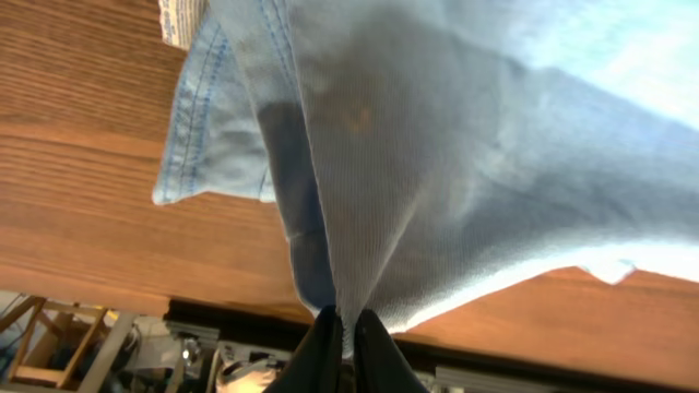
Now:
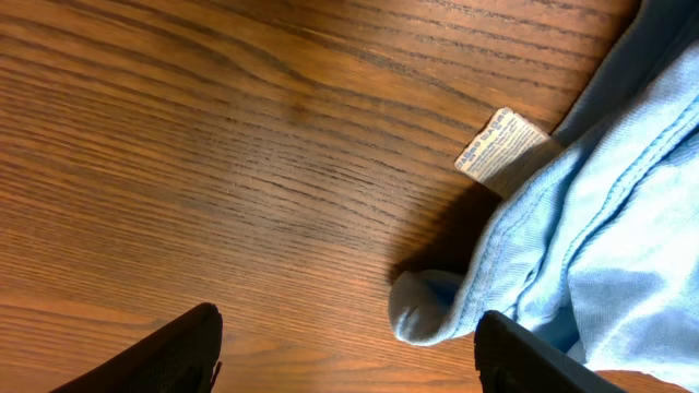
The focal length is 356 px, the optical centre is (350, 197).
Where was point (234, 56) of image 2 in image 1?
out of view
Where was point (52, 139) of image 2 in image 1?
out of view
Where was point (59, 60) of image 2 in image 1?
out of view
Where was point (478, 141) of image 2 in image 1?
moved
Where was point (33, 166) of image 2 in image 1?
out of view
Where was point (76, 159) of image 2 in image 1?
out of view
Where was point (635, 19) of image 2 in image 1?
out of view
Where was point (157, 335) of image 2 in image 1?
on the gripper
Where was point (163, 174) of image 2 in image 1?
out of view
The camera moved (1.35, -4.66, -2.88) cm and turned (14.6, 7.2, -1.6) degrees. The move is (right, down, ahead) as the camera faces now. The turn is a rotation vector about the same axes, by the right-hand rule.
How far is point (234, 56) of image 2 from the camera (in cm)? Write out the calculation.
Match in image 1: out of view, so can't triangulate
Depth by eye ≈ 11.0 cm
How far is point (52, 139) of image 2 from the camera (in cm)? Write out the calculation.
Match in image 1: out of view, so can't triangulate
Depth by eye ≈ 12.9 cm
